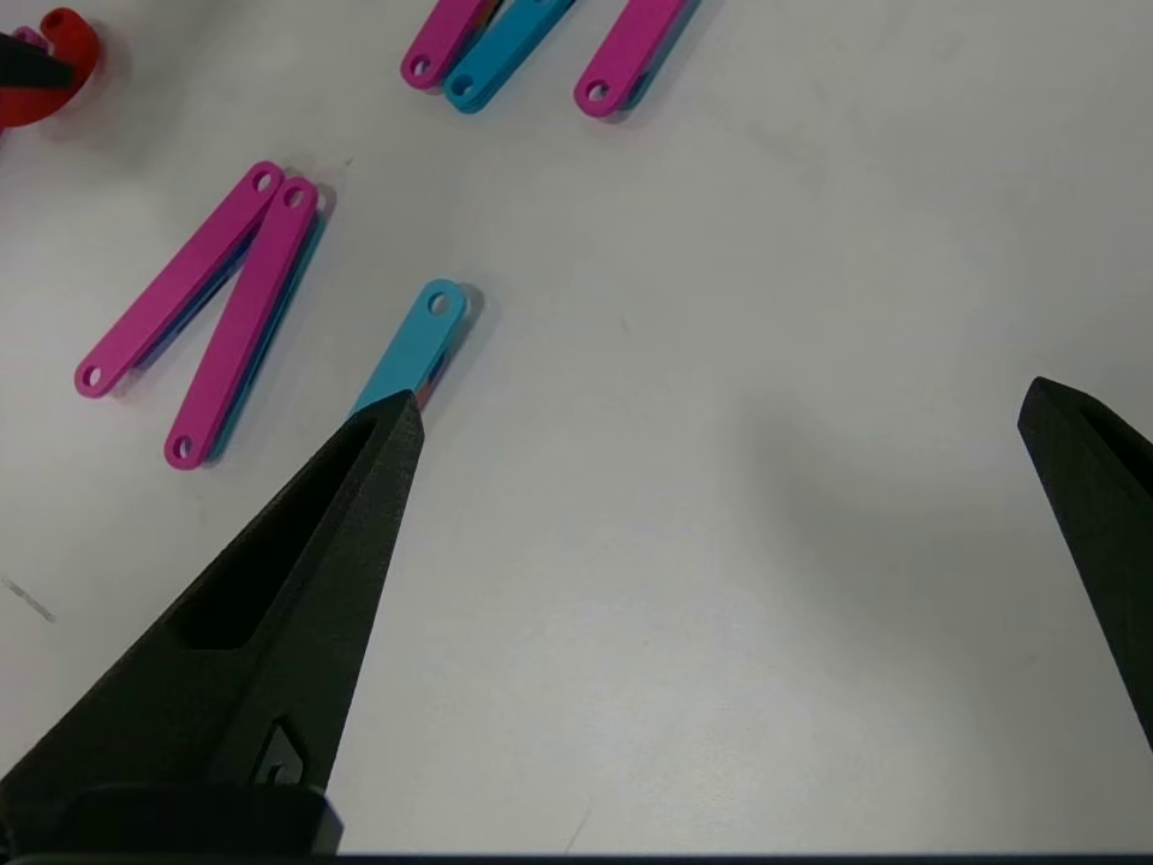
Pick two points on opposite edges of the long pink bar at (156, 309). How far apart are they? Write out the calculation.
Actual size ≈ 13.0 cm
Edge pixels: (83, 394), (279, 168)
Size in the image = √((279 - 83)² + (394 - 168)²) = 299 px
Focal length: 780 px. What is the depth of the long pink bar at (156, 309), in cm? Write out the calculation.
Depth = focal length × actual size / size in the image = 780 × 13.0 / 299 = 33.9 cm
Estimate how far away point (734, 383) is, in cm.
27.0
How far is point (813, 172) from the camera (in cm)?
27.9
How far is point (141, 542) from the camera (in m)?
0.322
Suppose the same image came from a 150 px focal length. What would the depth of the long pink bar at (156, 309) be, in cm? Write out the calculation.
Depth = focal length × actual size / size in the image = 150 × 13.0 / 299 = 6.5 cm
